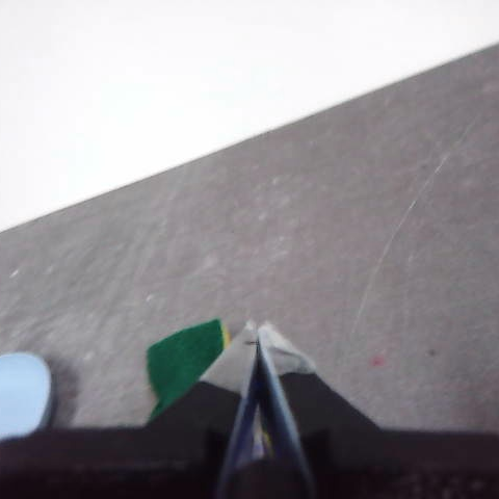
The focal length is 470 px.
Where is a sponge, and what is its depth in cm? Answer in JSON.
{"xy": [180, 358], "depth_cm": 36.0}
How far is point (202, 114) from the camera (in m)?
0.765
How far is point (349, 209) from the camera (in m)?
0.491
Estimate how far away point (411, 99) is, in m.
0.654
